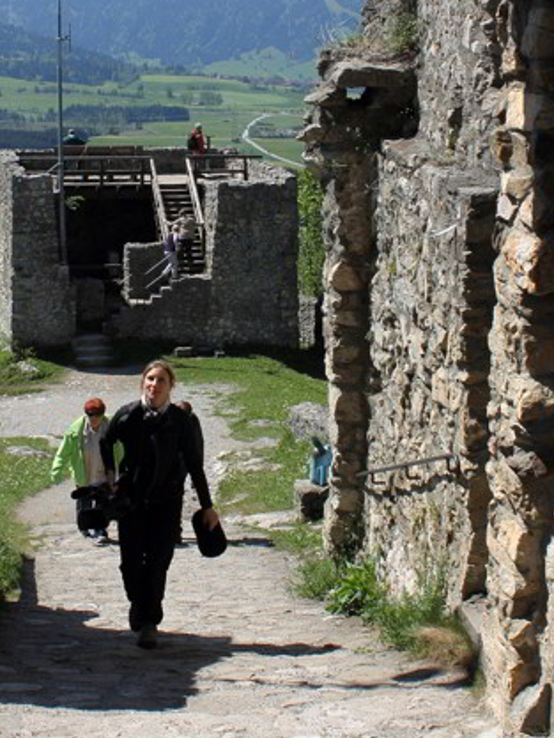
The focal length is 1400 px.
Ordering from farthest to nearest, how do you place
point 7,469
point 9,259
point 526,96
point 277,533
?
point 9,259, point 7,469, point 277,533, point 526,96

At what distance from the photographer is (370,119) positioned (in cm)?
919

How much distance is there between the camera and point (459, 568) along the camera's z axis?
722 cm

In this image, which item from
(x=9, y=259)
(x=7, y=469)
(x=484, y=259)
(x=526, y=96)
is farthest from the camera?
(x=9, y=259)

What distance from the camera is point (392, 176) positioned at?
8738 mm

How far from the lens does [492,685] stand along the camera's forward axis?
225 inches

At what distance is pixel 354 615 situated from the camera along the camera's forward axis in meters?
8.82

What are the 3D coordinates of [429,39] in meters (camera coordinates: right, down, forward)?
(0.91, -1.97, 8.38)

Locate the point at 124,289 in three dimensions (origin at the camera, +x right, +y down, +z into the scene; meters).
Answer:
(-2.91, -1.52, 26.65)

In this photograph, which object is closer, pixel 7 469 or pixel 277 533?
pixel 277 533

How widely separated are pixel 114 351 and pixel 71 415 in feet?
17.0

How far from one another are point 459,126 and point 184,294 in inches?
731

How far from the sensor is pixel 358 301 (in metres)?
9.65

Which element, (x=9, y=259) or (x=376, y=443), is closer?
(x=376, y=443)

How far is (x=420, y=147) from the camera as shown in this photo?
8.44m

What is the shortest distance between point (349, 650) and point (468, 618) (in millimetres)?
1027

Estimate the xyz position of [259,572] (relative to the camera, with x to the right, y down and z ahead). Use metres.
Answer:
(-0.14, 1.54, 10.68)

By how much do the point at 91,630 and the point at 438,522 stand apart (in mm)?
2259

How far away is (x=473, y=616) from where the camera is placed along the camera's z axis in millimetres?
6867

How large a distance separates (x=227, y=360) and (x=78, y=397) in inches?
153

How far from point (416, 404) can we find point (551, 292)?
10.7ft

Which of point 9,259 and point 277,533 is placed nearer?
point 277,533

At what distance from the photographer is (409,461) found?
807 centimetres
